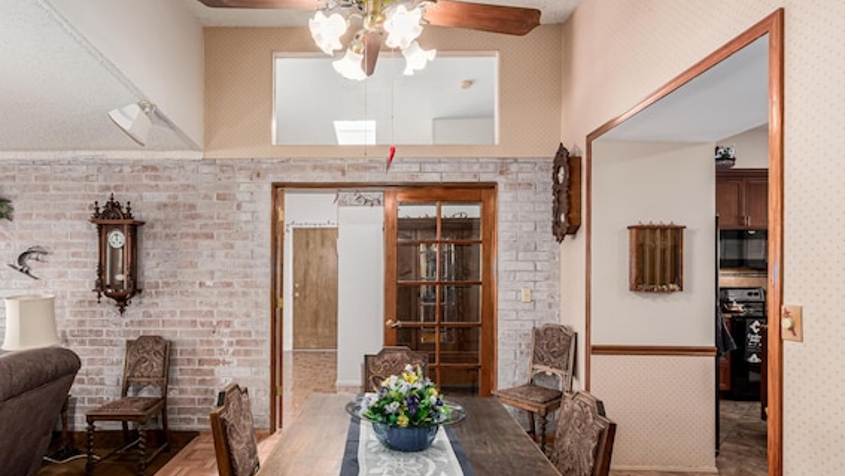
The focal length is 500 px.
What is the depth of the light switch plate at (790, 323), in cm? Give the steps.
Opposite edges: (791, 305), (792, 341)
Physical span ≈ 11.9 cm
Span in pixels = √((792 - 791)² + (341 - 305)²) = 36 px
Distance = focal length × physical span / span in pixels = 500 × 11.9 / 36 = 165.3 cm
